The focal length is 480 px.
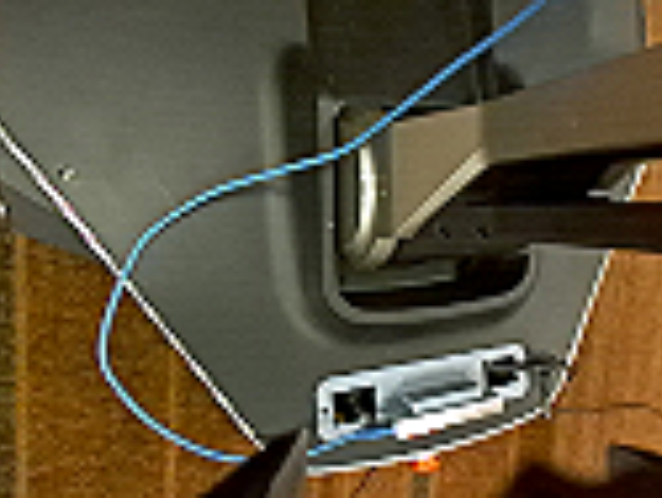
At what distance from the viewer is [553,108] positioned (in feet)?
0.633

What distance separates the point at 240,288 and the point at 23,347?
15.99 inches

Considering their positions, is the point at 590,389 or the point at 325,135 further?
the point at 590,389

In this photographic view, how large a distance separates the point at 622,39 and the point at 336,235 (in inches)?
16.70

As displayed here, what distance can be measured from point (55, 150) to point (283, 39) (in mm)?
182

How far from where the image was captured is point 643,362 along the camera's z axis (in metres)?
1.076

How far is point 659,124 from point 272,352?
305 millimetres

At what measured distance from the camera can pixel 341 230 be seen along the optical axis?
35.9cm

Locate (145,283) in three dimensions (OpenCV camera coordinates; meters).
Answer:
(-0.130, 0.024, 0.354)

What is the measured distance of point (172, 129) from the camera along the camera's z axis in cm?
36.0

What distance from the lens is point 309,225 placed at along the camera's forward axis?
0.377m

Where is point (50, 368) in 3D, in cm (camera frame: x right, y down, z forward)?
(-34.9, 15.0, 63.7)

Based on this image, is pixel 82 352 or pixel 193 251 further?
pixel 82 352

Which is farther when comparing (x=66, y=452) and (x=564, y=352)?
(x=66, y=452)

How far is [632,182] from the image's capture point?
51.5 centimetres

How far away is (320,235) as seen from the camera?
1.196 feet

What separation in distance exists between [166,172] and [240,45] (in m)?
0.113

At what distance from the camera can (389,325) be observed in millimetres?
412

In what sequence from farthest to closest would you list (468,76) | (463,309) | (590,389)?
(590,389), (468,76), (463,309)

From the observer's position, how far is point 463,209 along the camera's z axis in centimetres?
26.7

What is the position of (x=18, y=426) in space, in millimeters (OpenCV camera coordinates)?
(-386, 221, 635)

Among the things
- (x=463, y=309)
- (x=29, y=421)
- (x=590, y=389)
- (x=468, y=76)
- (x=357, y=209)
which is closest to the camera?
(x=357, y=209)

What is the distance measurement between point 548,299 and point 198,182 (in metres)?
0.356
